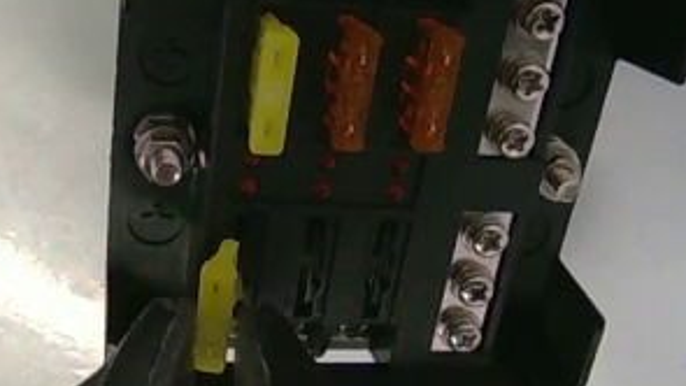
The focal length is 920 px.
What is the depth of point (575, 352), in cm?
16.7
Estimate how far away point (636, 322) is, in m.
0.207
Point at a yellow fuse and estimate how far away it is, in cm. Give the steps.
Location: (273, 77)
Edges: (260, 155), (280, 21)
Span in the image = sqrt((280 - 260)**2 + (155 - 21)**2) = 135 px
Physical span ~ 2.1 cm
Depth = focal length * physical span / span in the image = 920 * 2.1 / 135 = 14.3 cm
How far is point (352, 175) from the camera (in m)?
0.150
